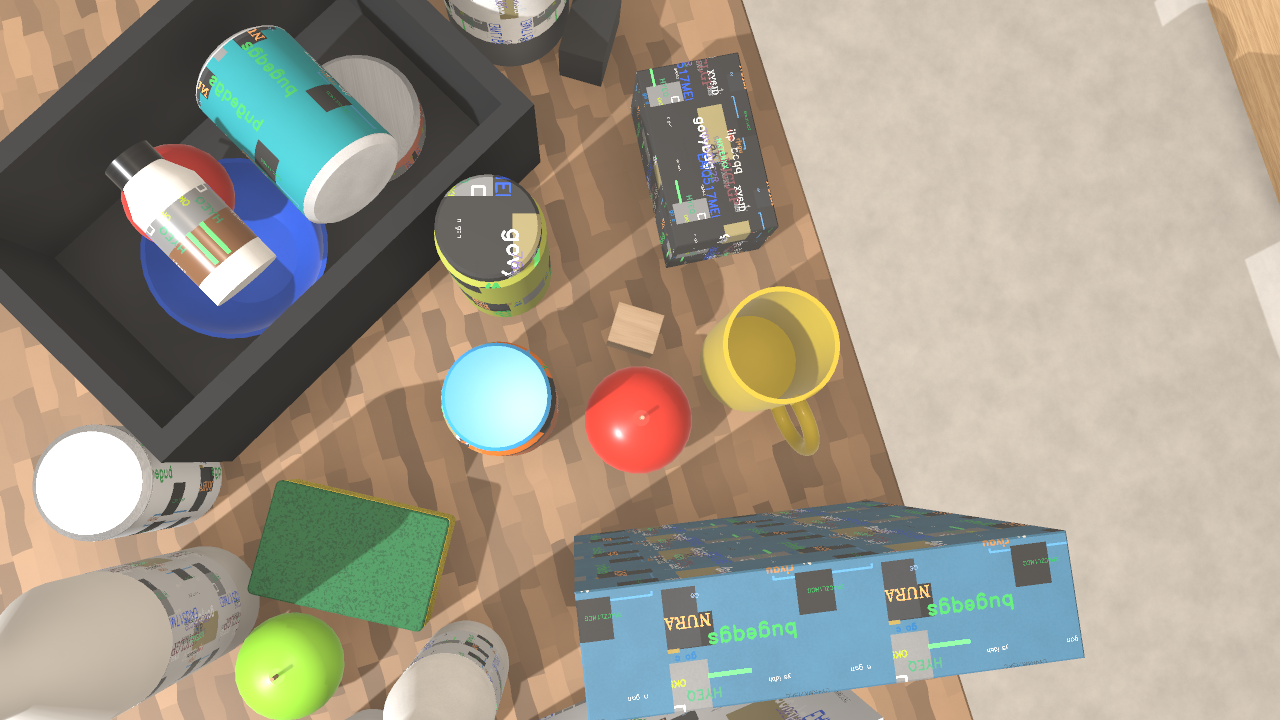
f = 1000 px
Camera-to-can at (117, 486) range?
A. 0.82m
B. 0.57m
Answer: B
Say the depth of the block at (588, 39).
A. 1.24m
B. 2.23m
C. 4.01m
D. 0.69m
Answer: D
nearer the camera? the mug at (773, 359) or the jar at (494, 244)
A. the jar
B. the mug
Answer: A
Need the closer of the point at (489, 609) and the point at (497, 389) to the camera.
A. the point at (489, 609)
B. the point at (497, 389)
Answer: B
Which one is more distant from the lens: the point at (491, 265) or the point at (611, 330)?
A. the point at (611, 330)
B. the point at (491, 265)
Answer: A
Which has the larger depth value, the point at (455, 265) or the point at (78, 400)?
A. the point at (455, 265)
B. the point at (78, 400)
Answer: B
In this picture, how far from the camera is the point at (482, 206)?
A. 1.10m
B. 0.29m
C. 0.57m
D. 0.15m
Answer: C
